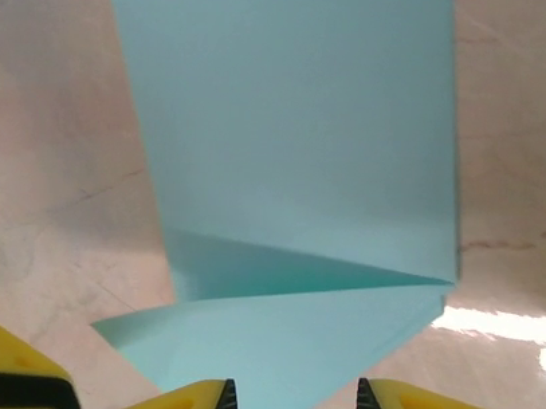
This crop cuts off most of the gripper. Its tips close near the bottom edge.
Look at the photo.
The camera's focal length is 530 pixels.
How far are you from the thin light turquoise paper sheet at 283,10? Measure from the fingertips. Answer in inches. A rough figure will do. Format: JSON Answer: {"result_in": 3}
